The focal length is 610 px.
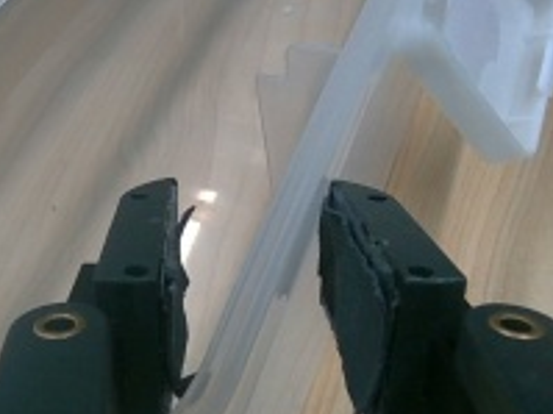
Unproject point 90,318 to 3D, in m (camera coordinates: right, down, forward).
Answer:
(-0.024, 0.014, 0.074)

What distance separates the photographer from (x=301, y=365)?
181mm

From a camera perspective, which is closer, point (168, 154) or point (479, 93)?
point (479, 93)

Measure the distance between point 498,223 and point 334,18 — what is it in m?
0.128

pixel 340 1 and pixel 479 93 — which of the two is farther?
pixel 340 1

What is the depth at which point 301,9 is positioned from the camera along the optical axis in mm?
290

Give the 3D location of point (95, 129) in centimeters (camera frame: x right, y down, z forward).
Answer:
(-7.7, -3.3, 25.2)

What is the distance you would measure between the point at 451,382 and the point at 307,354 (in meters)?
0.106

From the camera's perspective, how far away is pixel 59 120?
0.257 meters

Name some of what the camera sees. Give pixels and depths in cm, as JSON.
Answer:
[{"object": "white latch", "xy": [490, 34], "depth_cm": 16.9}]

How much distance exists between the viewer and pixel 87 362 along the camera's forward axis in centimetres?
6.6

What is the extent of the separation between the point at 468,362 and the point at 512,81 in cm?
11.7

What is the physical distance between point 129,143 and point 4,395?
0.194m

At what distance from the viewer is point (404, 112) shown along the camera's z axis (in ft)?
0.802

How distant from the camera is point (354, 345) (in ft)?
0.307

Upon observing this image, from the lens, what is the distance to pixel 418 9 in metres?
0.127

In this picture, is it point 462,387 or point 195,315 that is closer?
point 462,387

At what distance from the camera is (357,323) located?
0.093 meters
